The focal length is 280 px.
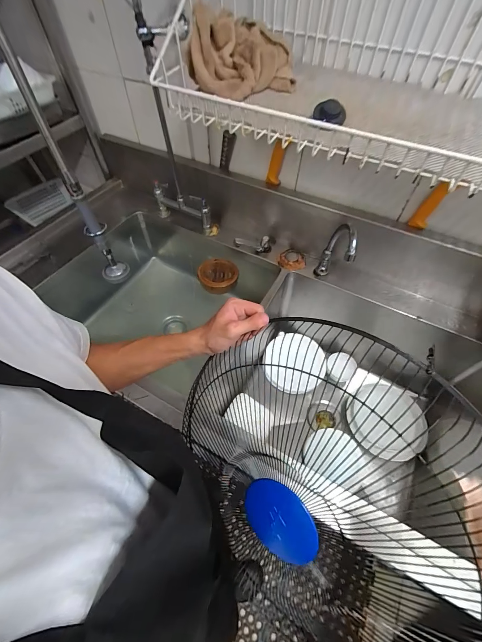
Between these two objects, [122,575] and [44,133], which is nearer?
[122,575]

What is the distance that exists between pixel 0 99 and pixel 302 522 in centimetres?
123.7

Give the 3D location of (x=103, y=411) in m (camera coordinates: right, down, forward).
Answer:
(-0.127, 0.084, 0.258)

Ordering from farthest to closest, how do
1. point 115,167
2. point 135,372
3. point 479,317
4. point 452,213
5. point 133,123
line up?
point 115,167
point 133,123
point 479,317
point 452,213
point 135,372

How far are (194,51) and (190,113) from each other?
0.126 m

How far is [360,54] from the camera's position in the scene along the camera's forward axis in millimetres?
570

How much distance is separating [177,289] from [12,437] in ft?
3.317

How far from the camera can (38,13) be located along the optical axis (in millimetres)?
783

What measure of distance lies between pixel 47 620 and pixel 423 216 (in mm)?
899

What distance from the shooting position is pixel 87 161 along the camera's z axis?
113.2cm

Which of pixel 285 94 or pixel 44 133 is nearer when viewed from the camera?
pixel 44 133

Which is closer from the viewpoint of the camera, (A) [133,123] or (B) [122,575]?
(B) [122,575]

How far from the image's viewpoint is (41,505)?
0.170 metres

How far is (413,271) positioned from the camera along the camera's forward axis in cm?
80.2

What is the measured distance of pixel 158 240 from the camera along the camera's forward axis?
116.0cm

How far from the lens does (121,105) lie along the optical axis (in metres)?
0.939

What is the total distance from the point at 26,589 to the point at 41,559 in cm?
1.4

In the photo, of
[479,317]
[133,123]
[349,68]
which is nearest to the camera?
[349,68]

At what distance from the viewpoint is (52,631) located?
0.143 meters

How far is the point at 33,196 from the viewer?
127.0 centimetres

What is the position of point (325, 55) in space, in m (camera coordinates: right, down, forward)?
(0.178, -0.560, 0.588)

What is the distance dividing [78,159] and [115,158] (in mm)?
207

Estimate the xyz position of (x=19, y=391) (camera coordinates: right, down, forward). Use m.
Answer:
(-0.152, 0.048, 0.192)
